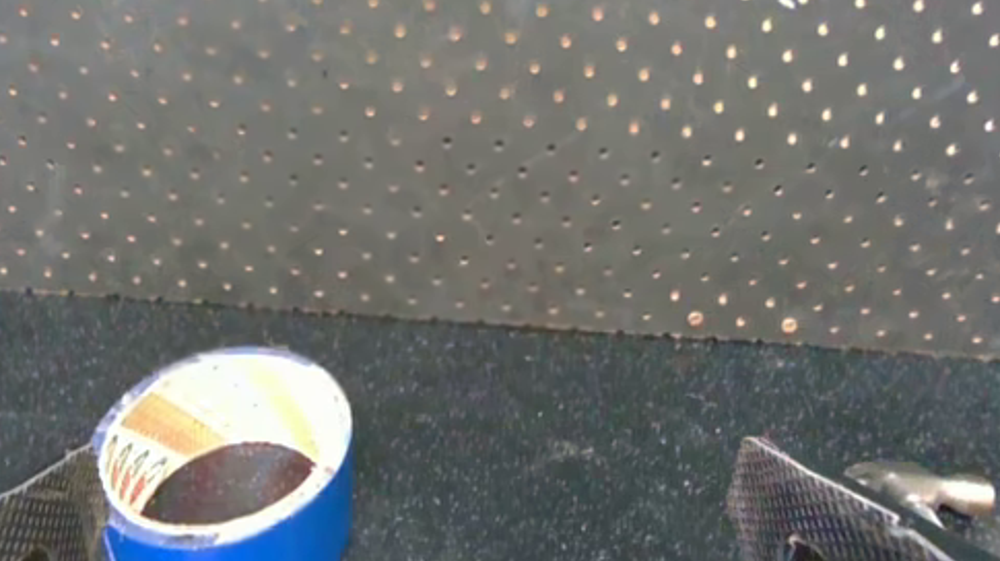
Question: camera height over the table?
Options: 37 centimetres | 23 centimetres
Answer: 23 centimetres

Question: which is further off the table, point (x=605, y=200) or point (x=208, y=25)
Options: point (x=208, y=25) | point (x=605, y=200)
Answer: point (x=208, y=25)

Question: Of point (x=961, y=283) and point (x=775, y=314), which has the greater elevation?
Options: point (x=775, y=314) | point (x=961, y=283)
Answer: point (x=961, y=283)

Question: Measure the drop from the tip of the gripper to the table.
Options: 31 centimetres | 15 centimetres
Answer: 15 centimetres

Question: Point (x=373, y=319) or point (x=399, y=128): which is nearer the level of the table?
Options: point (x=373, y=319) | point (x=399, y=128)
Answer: point (x=373, y=319)

